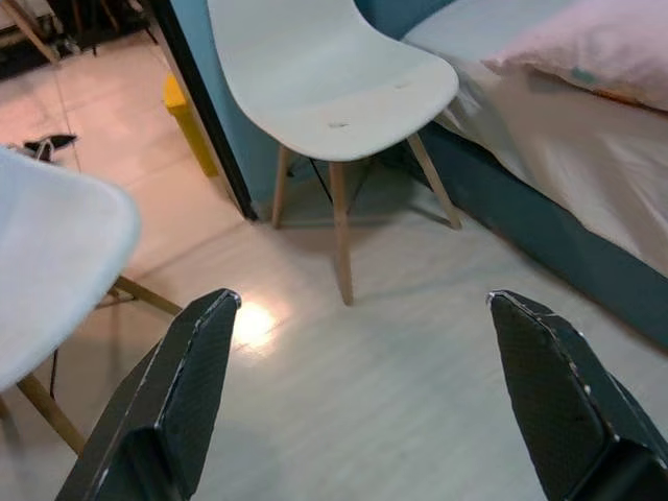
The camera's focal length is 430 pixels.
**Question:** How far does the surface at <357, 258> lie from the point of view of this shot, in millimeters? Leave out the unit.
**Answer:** 1051

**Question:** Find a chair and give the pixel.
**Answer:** <325, 78>

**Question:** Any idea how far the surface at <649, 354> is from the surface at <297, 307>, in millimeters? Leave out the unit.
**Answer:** 712

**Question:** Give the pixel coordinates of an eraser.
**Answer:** no eraser in view

